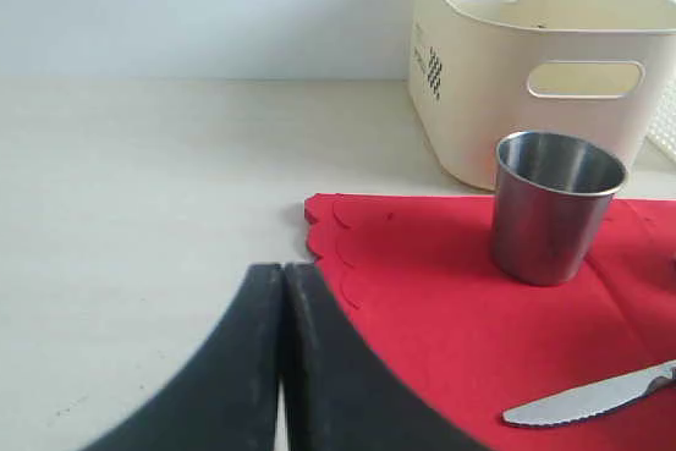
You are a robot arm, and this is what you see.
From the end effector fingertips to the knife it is 269 millimetres.
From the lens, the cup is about 359 millimetres away.
